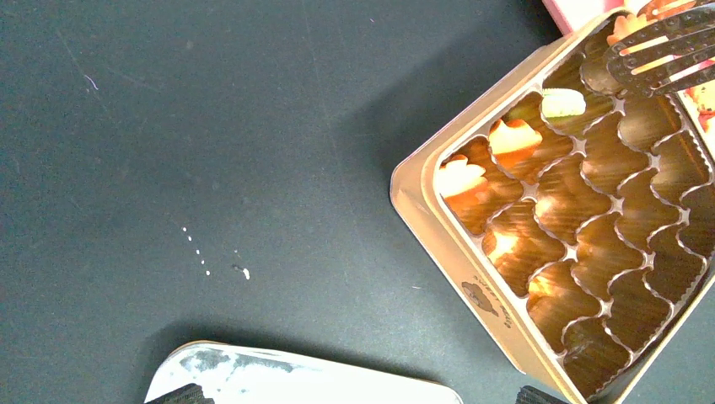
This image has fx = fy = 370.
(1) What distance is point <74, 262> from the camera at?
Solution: 182 mm
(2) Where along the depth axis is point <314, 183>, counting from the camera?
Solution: 218 mm
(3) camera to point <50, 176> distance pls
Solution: 180 mm
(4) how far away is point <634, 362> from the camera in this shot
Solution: 218 mm
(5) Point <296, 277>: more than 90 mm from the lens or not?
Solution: yes
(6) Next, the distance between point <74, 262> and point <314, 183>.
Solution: 129 mm
